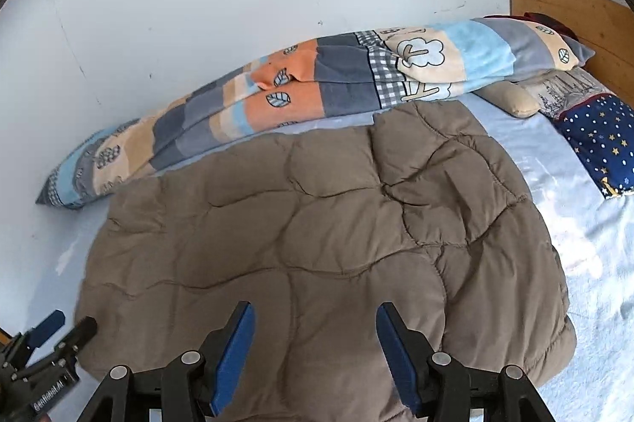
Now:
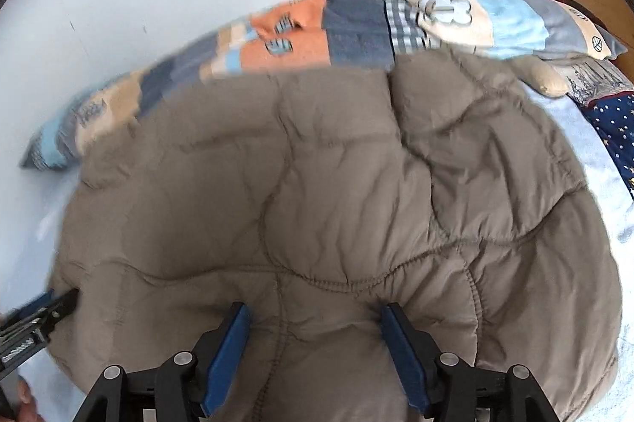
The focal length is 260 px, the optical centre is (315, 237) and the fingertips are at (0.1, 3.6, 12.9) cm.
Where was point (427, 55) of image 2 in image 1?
[398, 114]
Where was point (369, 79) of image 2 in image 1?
[354, 140]
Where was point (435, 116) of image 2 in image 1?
[406, 166]
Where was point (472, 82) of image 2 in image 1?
[434, 132]
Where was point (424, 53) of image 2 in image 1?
[396, 111]
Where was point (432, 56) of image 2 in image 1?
[402, 114]
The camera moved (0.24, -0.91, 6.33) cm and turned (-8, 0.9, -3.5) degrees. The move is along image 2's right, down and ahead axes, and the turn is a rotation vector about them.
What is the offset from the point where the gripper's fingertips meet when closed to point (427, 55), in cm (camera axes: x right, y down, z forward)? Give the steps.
In image 1: (398, 114)
Lens distortion: too large to triangulate
Depth ~ 15.3 cm
Right of the camera ~ 8.7 cm
Down from the camera ~ -14.3 cm
Offset = (right, down, depth) - fingertips = (8.7, -14.3, 15.3) - (0.1, 3.6, 12.9) = (8.6, -17.9, 2.4) cm
Between the fingers? no
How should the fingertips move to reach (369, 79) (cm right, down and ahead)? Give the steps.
In image 1: (354, 140)
Lens distortion: too large to triangulate
Depth ~ 17.0 cm
Right of the camera ~ 4.1 cm
Down from the camera ~ -12.2 cm
Offset = (right, down, depth) - fingertips = (4.1, -12.2, 17.0) - (0.1, 3.6, 12.9) = (4.0, -15.8, 4.1) cm
Between the fingers? no
